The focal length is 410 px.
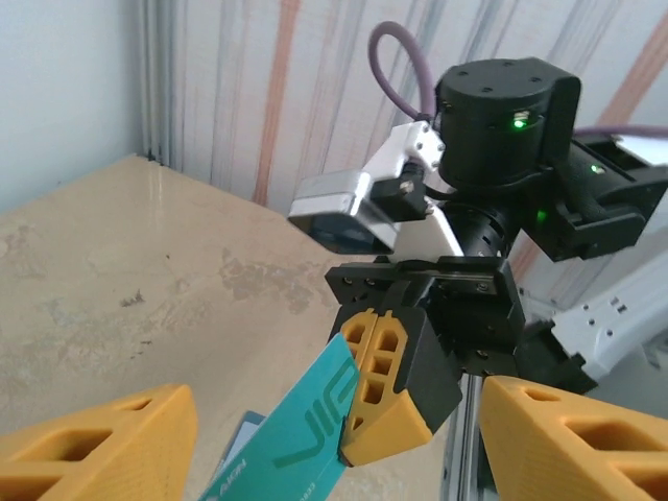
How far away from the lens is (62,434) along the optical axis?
0.071 meters

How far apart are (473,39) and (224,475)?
653mm

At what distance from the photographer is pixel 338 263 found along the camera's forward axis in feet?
2.304

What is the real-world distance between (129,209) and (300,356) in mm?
398

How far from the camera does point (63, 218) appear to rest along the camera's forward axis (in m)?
0.632

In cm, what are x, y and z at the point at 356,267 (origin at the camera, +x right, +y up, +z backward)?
(1.5, -1.1, -23.4)

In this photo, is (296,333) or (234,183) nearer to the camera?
(296,333)

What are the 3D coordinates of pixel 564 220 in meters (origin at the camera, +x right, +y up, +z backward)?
(0.144, 0.017, -0.247)

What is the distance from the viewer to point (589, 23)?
54.6 centimetres

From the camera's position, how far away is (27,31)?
60.3cm

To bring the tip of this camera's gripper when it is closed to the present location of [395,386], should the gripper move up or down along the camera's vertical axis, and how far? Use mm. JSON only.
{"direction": "down", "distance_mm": 25}

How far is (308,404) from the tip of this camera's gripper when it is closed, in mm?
75

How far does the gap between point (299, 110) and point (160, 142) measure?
13.24 inches

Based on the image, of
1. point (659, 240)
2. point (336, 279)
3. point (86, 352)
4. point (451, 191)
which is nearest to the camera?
point (336, 279)

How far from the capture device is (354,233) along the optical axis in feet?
0.610

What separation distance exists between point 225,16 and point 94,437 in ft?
2.567

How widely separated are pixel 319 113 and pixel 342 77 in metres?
0.075

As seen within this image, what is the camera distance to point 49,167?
2.373 feet

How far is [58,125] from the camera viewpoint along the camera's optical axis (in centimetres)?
71.0

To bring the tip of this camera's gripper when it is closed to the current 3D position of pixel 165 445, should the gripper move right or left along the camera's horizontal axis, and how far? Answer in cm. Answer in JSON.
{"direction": "left", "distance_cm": 3.3}

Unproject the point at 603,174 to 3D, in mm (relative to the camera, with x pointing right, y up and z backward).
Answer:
(176, 47, -258)

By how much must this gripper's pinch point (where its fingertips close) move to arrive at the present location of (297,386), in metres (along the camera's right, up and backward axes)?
(-0.013, -0.020, -0.065)

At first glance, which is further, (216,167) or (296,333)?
(216,167)

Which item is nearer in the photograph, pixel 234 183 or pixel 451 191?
pixel 451 191

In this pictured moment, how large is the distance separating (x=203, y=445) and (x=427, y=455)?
248mm

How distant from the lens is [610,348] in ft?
1.304

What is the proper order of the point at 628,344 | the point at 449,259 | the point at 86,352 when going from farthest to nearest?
the point at 86,352, the point at 628,344, the point at 449,259
